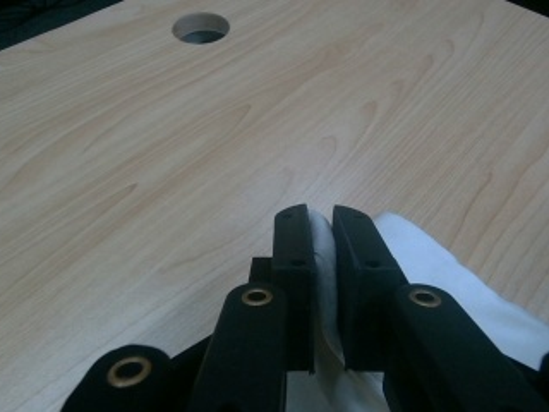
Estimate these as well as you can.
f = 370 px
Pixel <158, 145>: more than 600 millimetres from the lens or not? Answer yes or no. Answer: no
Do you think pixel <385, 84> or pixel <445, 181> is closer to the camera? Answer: pixel <445, 181>
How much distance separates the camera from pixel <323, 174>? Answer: 234 millimetres
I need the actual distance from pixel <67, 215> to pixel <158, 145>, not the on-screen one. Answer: 70 millimetres
